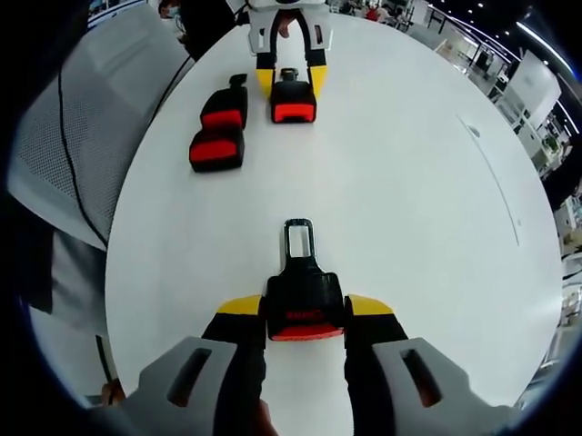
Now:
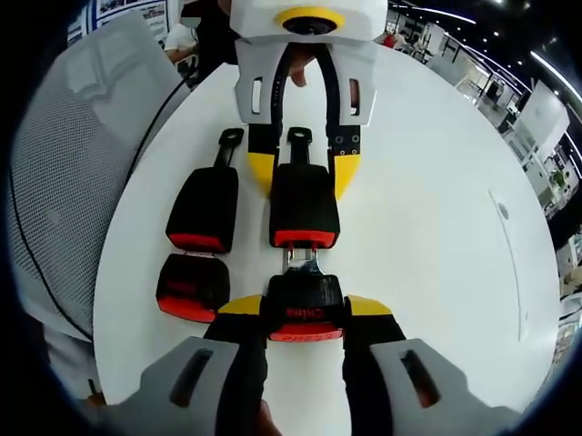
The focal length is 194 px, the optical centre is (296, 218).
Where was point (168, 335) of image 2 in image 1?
[190, 192]
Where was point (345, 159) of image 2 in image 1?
[317, 69]
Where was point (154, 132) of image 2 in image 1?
[170, 89]
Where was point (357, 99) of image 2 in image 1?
[321, 36]
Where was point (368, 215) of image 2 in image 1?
[341, 111]
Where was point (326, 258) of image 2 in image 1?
[312, 129]
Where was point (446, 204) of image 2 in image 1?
[408, 113]
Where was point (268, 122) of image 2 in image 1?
[269, 51]
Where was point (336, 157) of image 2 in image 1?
[311, 68]
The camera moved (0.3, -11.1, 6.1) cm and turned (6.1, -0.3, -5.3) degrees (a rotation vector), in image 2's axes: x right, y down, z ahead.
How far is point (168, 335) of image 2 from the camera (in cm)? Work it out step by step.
Match in image 1: (190, 192)
Lens distortion: too large to triangulate
Depth by eye ≈ 10.9 cm
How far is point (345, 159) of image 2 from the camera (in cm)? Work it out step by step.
Match in image 1: (317, 69)
Lens distortion: too large to triangulate
Depth by eye ≈ 14.3 cm
